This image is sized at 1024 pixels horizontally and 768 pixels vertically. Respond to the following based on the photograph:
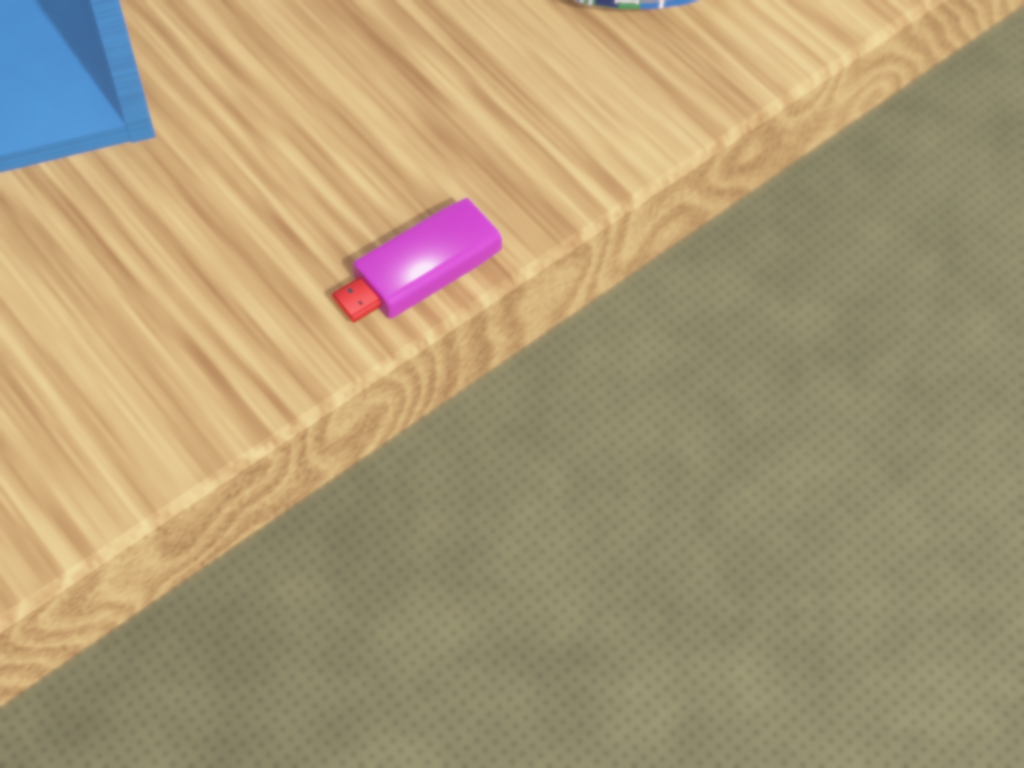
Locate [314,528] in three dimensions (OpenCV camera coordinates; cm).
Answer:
(-14.2, 10.4, 120.5)

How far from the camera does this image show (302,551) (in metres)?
1.196

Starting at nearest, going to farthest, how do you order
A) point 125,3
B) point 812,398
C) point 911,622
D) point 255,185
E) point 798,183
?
point 255,185
point 125,3
point 911,622
point 812,398
point 798,183

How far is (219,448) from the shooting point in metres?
0.325

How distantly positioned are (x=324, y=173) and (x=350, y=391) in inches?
2.14

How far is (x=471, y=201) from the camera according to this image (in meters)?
0.347

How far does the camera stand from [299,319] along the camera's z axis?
340mm

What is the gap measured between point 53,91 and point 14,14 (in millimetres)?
25

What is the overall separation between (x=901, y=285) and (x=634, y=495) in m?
0.287

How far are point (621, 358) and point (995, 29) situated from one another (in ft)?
1.575

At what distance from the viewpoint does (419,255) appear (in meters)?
0.340

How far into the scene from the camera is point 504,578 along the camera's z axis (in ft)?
3.893

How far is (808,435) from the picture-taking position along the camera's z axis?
124.9 cm

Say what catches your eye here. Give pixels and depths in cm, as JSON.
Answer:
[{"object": "plug", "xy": [419, 262], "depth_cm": 33.9}]

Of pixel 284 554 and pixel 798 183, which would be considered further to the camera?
pixel 798 183

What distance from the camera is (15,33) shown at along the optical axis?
372mm

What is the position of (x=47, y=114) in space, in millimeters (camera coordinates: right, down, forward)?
(-100, -58, 360)

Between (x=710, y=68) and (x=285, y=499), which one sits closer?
(x=285, y=499)
